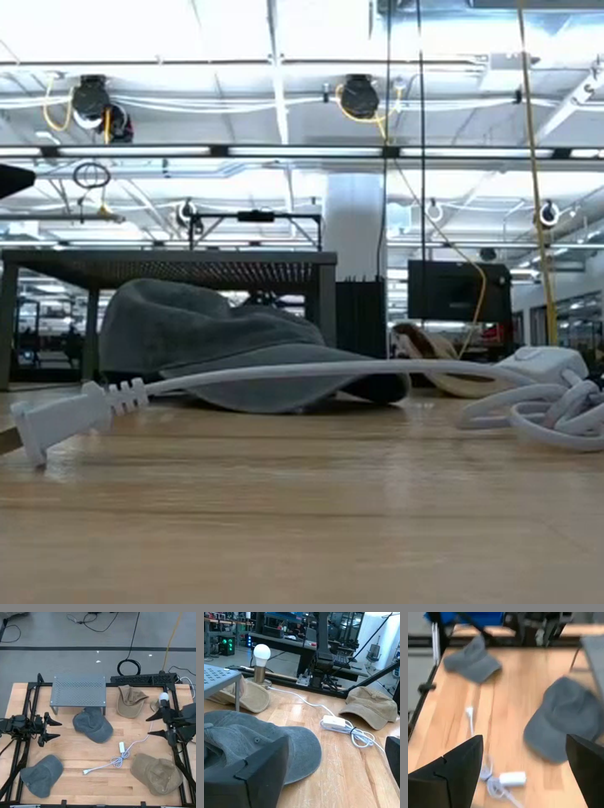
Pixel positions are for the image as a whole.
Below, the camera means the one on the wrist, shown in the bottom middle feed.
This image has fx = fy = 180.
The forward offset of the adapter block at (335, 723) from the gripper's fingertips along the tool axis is 32.8 centimeters.
